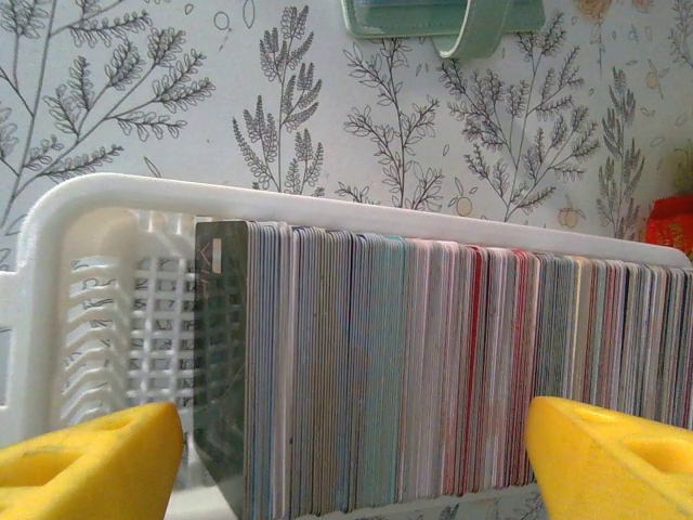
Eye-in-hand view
to get to the white tray at column 108, row 200, which way does the gripper go and how far on each axis
[cm] Just the number. Positive means left and up and forward.
=> (6.6, 3.8, 4.0)
If the gripper moves 5 centimetres in the direction it points, is it still short of the credit cards at column 433, row 369, or not? (Y/N)
=> N.
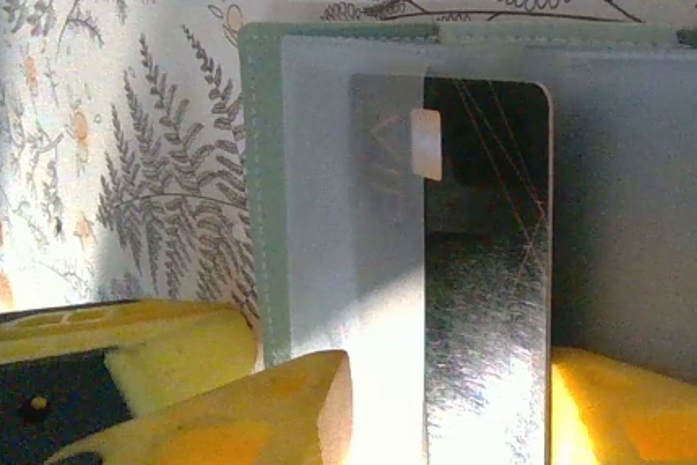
to get to the scratched card at column 481, row 286, which way does the gripper go and how far on each axis
[cm] Just the number. Use signs: + is left and up and forward.
=> (-0.6, 0.6, 1.4)
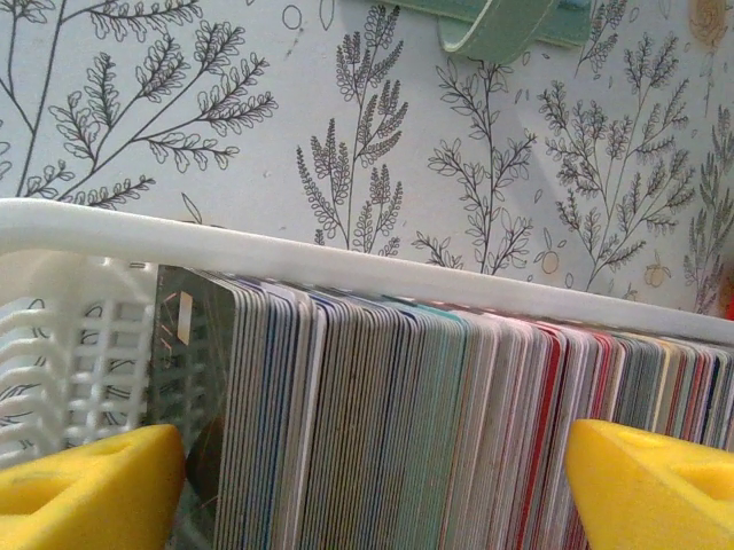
to get to the credit cards at column 437, row 424, which way does the gripper go and how far on each axis
[cm] Just the number. Positive means left and up and forward.
=> (-1.3, 0.2, 0.4)
